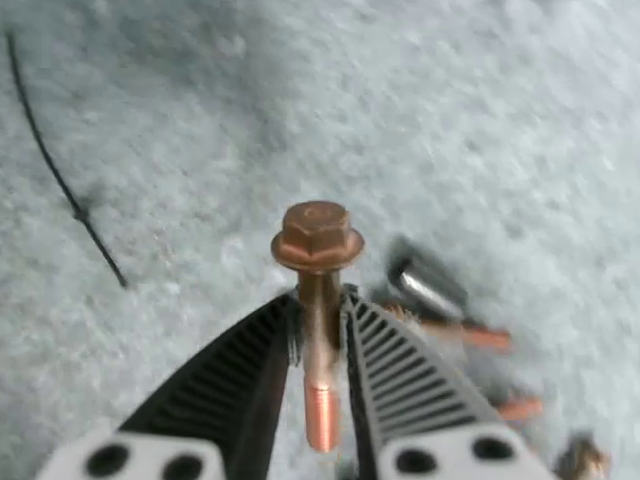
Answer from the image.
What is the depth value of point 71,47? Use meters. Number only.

0.184

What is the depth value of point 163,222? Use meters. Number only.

0.194

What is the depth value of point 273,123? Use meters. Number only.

0.203

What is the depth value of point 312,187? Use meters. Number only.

0.208

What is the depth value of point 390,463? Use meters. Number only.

0.072

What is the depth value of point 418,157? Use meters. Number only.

0.219

